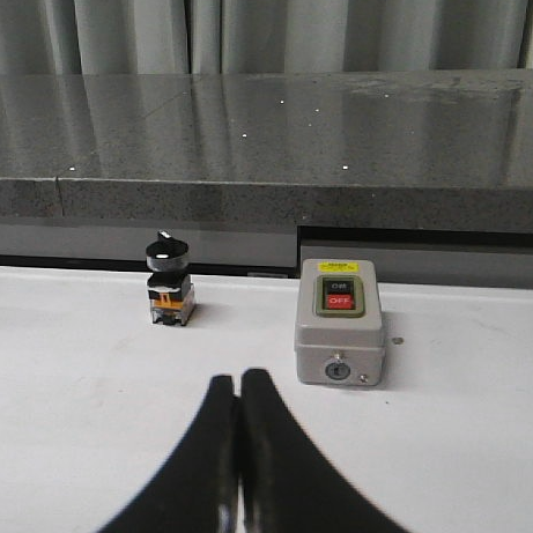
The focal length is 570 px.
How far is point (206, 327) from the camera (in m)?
0.469
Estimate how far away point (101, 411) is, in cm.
38.3
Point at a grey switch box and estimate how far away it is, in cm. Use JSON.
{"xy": [339, 334], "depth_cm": 37.3}
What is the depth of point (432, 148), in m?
0.569
